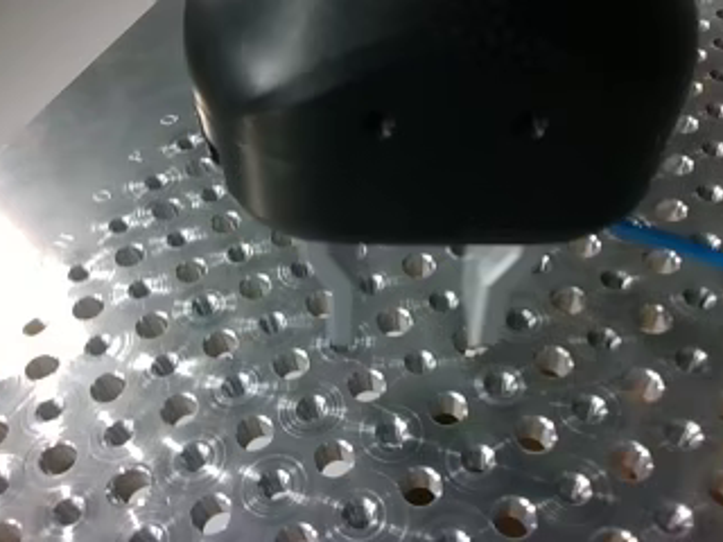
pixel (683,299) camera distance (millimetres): 173
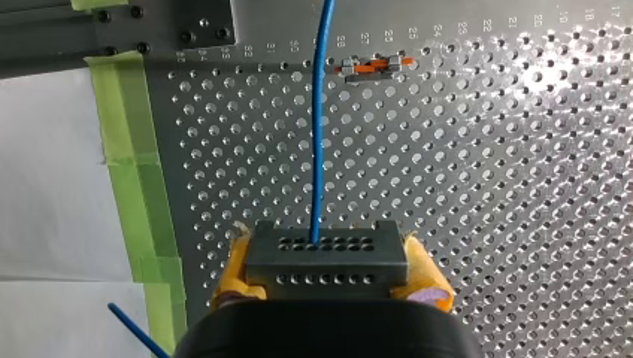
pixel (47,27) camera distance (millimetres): 400
